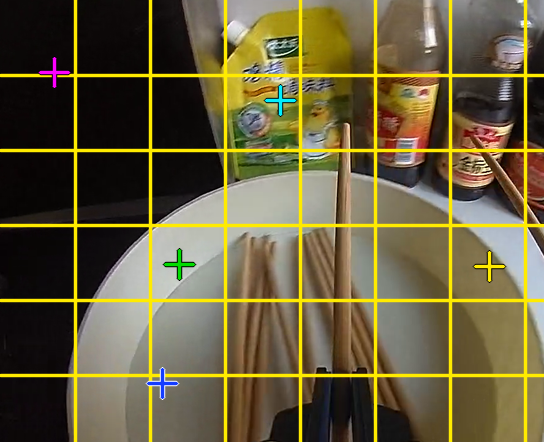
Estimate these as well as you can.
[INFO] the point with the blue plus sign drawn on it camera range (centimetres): 24.3
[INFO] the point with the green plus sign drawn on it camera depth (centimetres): 29.2
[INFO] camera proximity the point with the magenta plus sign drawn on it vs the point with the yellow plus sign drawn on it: point with the yellow plus sign drawn on it
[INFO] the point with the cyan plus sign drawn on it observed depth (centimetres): 36.4
